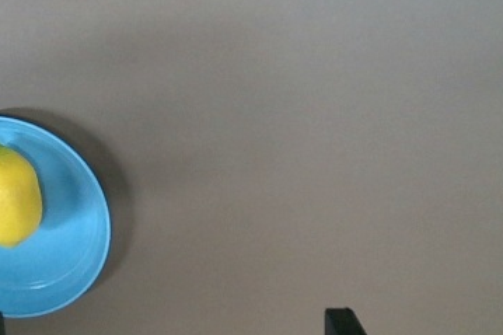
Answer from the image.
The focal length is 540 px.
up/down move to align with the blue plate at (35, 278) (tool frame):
13.1 cm down
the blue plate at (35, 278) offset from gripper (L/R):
14.5 cm left
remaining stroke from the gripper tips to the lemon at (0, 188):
27.8 cm
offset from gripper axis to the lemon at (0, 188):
15.1 cm left; 2.8 cm down
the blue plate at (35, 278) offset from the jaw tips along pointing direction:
34.0 cm
